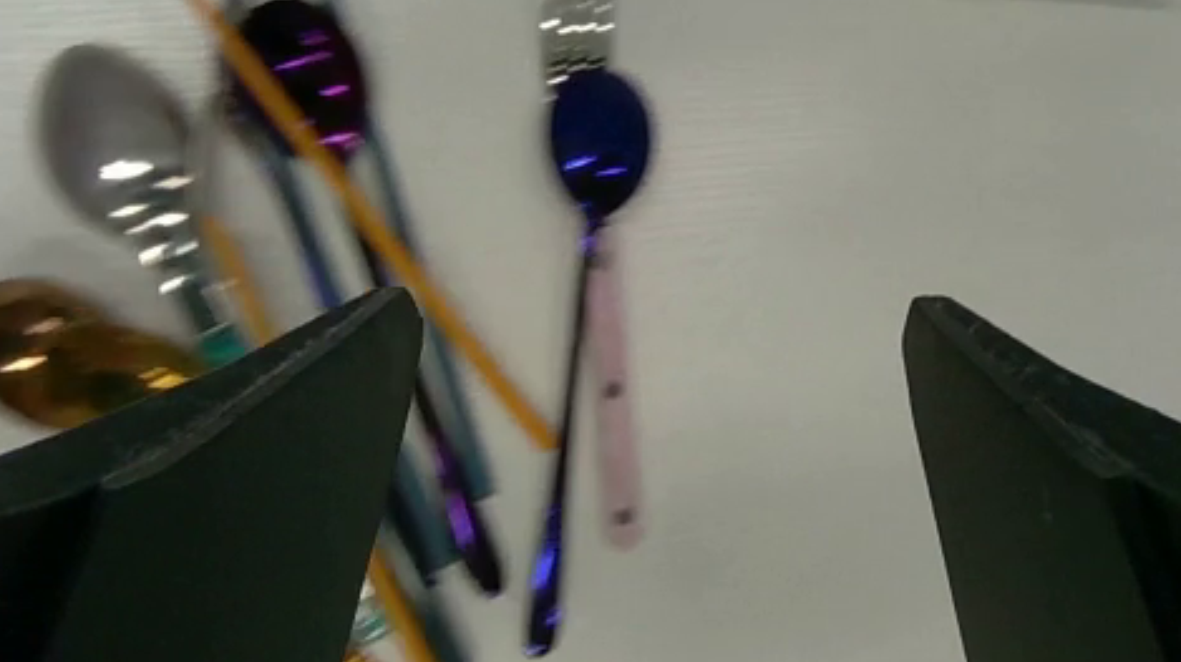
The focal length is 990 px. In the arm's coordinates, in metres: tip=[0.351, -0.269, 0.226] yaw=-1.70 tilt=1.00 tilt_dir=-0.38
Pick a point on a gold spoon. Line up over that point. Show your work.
Gold spoon: pixel (31, 348)
Where the gripper would land: (470, 291)
Offset right in the image: about -0.125 m
Offset up in the image: about -0.015 m
Image right, in the arm's axes = (cos(yaw), sin(yaw)) = (cos(-1.70), sin(-1.70)) = (-0.129, -0.992)
Image up, in the arm's axes = (-sin(yaw), cos(yaw)) = (0.992, -0.129)
Move = offset right * image right + offset up * image up = -0.125 * (-0.129, -0.992) + (-0.015) * (0.992, -0.129) = (0.001, 0.126) m
Target = tip + move = (0.351, -0.269) + (0.001, 0.126) = (0.352, -0.143) m
Length of the move = sqrt(0.001^2 + 0.126^2) = 0.126 m
Lined up to begin with (within 0.02 m)? 0.126 >= 0.02, so no
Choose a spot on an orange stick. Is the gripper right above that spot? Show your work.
Orange stick: pixel (368, 225)
Where the gripper would land: (470, 291)
Offset right in the image: about -0.035 m
Offset up in the image: about 0.022 m
Image right, in the arm's axes = (cos(yaw), sin(yaw)) = (cos(-1.70), sin(-1.70)) = (-0.129, -0.992)
Image up, in the arm's axes = (-sin(yaw), cos(yaw)) = (0.992, -0.129)
Move = offset right * image right + offset up * image up = -0.035 * (-0.129, -0.992) + 0.022 * (0.992, -0.129) = (0.026, 0.032) m
Target = tip + move = (0.351, -0.269) + (0.026, 0.032) = (0.377, -0.237) m
Length of the move = sqrt(0.026^2 + 0.032^2) = 0.041 m
Lined up (within 0.02 m)? 0.041 >= 0.02, so no
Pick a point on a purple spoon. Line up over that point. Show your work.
Purple spoon: pixel (305, 59)
Where the gripper would land: (470, 291)
Offset right in the image: about -0.056 m
Offset up in the image: about 0.071 m
Image right, in the arm's axes = (cos(yaw), sin(yaw)) = (cos(-1.70), sin(-1.70)) = (-0.129, -0.992)
Image up, in the arm's axes = (-sin(yaw), cos(yaw)) = (0.992, -0.129)
Move = offset right * image right + offset up * image up = -0.056 * (-0.129, -0.992) + 0.071 * (0.992, -0.129) = (0.078, 0.046) m
Target = tip + move = (0.351, -0.269) + (0.078, 0.046) = (0.429, -0.223) m
Length of the move = sqrt(0.078^2 + 0.046^2) = 0.091 m
Lined up to begin with (within 0.02 m)? 0.091 >= 0.02, so no
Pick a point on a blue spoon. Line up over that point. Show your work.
Blue spoon: pixel (595, 144)
Where the gripper would land: (470, 291)
Offset right in the image: about 0.039 m
Offset up in the image: about 0.051 m
Image right, in the arm's axes = (cos(yaw), sin(yaw)) = (cos(-1.70), sin(-1.70)) = (-0.129, -0.992)
Image up, in the arm's axes = (-sin(yaw), cos(yaw)) = (0.992, -0.129)
Move = offset right * image right + offset up * image up = 0.039 * (-0.129, -0.992) + 0.051 * (0.992, -0.129) = (0.046, -0.045) m
Target = tip + move = (0.351, -0.269) + (0.046, -0.045) = (0.397, -0.314) m
Length of the move = sqrt(0.046^2 + (-0.045)^2) = 0.064 m
Lined up to begin with (within 0.02 m)? 0.064 >= 0.02, so no
